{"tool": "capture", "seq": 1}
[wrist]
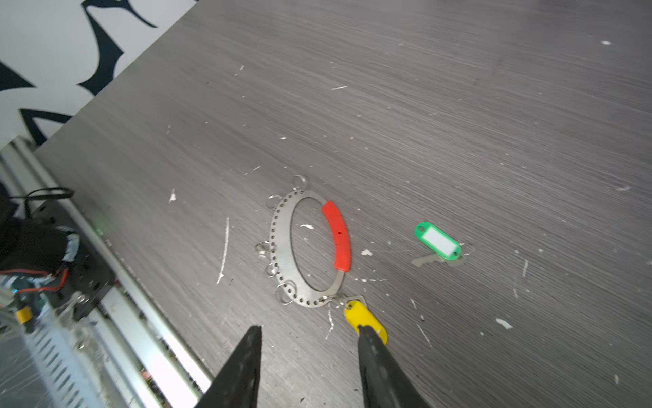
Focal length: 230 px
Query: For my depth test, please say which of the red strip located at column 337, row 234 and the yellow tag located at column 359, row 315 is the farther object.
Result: the red strip
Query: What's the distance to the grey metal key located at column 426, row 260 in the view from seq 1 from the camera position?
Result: 24.2 cm
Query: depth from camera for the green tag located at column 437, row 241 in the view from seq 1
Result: 24.4 cm
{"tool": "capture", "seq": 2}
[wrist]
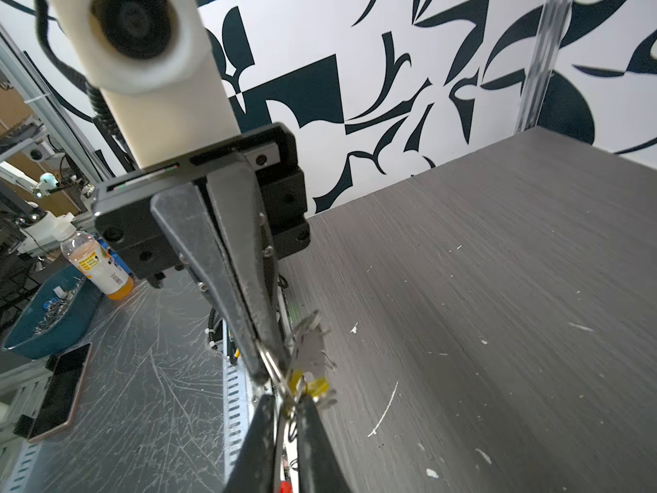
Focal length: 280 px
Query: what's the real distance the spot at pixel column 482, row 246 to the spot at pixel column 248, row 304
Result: 53.9 cm
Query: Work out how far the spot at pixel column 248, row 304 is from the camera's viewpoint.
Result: 9.3 cm
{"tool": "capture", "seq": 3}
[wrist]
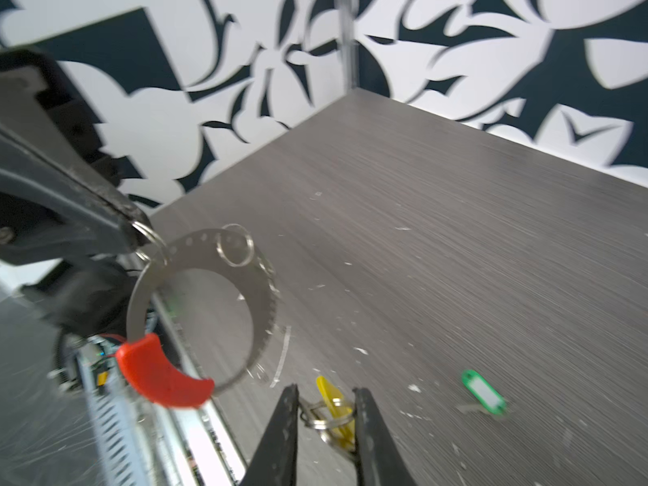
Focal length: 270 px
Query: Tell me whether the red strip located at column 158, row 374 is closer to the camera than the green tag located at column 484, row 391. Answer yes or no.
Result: yes
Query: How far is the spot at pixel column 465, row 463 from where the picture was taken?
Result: 27.7 cm
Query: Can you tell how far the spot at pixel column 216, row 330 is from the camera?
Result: 40.9 cm
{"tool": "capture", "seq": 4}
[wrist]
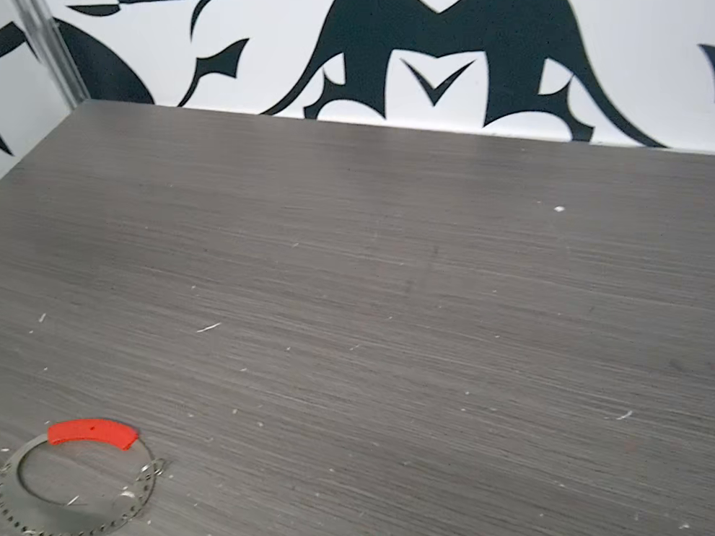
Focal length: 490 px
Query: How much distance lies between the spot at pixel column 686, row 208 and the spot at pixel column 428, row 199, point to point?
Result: 23.6 cm
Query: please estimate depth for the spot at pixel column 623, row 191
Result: 52.2 cm
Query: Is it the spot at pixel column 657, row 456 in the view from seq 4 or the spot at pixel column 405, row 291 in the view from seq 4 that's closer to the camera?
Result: the spot at pixel column 657, row 456 in the view from seq 4
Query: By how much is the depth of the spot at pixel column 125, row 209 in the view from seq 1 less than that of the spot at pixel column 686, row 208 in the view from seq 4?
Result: 16.3 cm
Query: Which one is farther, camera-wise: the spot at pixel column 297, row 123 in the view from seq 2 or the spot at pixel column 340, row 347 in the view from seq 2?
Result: the spot at pixel column 297, row 123 in the view from seq 2
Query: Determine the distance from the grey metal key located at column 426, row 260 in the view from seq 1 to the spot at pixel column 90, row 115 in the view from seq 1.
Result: 61.3 cm
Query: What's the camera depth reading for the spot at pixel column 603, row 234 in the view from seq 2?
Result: 51.9 cm
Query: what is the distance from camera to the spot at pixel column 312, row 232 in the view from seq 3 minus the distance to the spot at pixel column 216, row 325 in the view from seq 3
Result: 8.5 cm
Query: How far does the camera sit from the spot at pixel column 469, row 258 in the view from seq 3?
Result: 42.2 cm
